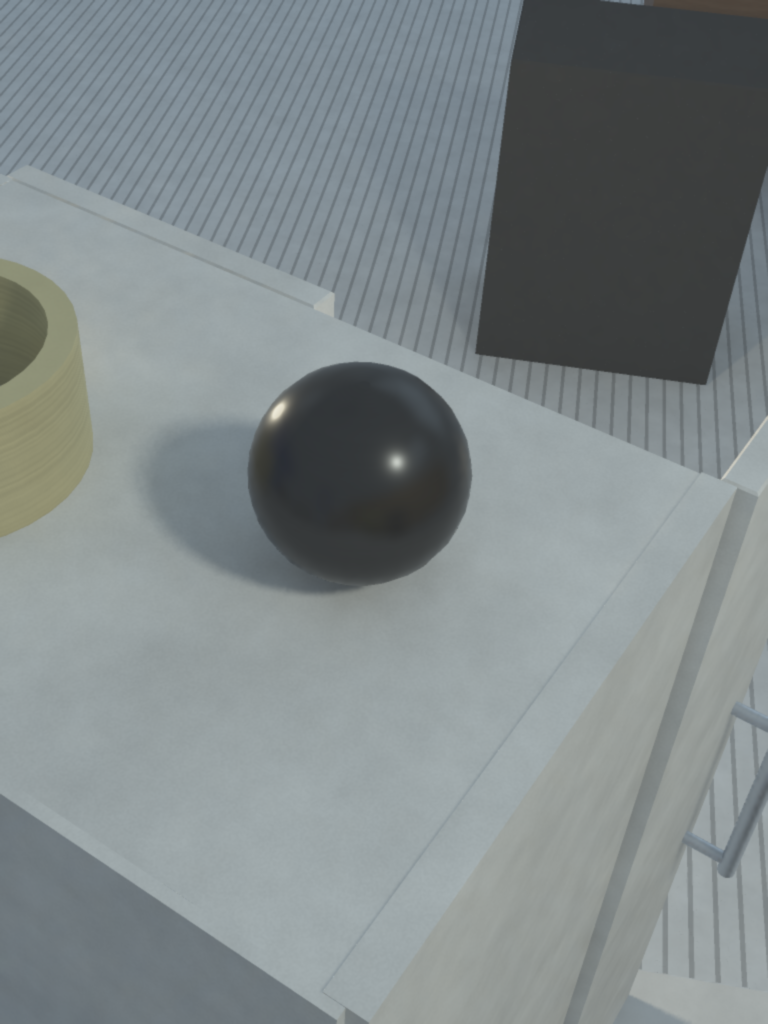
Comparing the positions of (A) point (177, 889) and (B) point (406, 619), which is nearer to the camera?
(A) point (177, 889)

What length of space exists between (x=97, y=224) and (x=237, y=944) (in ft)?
1.095

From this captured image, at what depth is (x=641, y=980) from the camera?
992 millimetres

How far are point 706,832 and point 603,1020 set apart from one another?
1.050 m

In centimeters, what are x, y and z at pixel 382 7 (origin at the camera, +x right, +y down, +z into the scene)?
(-0.5, -157.6, 398.6)

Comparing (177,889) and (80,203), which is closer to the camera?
(177,889)

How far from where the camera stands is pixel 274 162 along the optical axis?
3.235 metres

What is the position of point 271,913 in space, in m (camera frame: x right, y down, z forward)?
(-0.027, 0.098, 0.312)

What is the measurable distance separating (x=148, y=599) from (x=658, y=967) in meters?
1.503

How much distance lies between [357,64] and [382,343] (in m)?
3.420

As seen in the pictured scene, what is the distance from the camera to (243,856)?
323 mm

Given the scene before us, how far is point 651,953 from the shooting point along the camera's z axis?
5.625 ft

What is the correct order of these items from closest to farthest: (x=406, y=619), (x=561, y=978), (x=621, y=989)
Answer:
(x=406, y=619) < (x=561, y=978) < (x=621, y=989)

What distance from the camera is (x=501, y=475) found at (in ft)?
1.424

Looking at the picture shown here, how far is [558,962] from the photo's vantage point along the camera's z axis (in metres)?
0.569

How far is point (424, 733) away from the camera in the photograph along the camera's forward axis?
0.354m

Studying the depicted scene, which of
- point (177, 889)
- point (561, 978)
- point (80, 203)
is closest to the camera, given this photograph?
point (177, 889)

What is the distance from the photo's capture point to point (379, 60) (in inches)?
145.85

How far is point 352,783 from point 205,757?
0.133 feet

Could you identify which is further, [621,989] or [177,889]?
[621,989]

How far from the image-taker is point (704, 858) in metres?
1.825

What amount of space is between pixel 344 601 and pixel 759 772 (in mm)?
408

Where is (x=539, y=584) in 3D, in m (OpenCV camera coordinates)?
(0.048, 0.023, 0.397)
